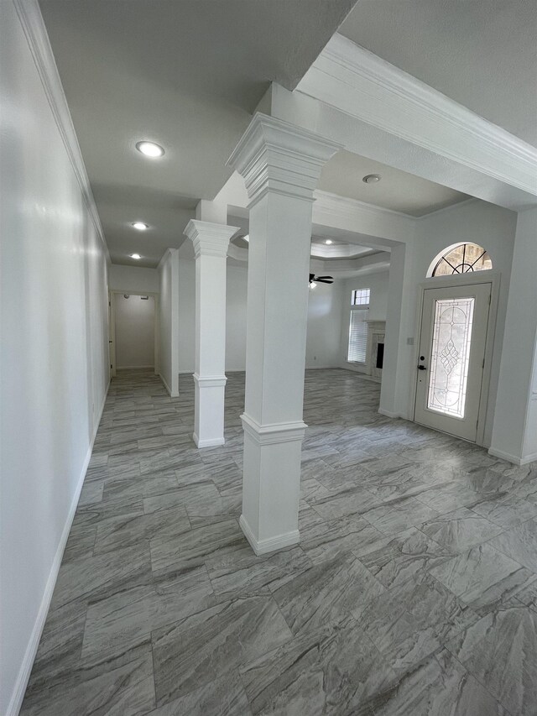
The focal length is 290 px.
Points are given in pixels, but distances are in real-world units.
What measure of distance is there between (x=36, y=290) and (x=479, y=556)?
116 inches

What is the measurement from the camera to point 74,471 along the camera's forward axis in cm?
226

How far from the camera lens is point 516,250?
10.3 feet

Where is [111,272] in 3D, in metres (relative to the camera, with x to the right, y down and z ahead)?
(-3.72, -2.02, 6.96)

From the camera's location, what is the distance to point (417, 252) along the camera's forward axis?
14.4 ft

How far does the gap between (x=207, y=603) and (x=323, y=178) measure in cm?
367

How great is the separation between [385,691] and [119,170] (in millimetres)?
3673

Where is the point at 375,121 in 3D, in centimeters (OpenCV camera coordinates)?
(68, -150, 187)

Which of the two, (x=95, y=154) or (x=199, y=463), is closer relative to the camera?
(x=95, y=154)

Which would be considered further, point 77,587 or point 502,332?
point 502,332

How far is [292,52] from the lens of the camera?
136 cm

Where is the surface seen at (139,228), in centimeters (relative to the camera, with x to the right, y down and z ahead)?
(-183, -184, 419)

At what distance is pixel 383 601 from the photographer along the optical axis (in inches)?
60.9

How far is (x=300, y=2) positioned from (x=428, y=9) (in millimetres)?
773

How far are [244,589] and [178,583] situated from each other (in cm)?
37

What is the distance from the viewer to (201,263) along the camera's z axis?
313cm

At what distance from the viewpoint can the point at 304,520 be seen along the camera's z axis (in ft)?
7.14

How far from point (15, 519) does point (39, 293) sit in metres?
0.98

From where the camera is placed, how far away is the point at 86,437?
2902 millimetres

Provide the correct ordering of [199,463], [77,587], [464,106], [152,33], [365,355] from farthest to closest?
[365,355], [199,463], [464,106], [77,587], [152,33]

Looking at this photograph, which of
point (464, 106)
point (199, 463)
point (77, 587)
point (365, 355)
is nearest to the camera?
point (77, 587)

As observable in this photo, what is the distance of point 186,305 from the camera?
7.90 metres

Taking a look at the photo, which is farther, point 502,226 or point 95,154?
point 502,226
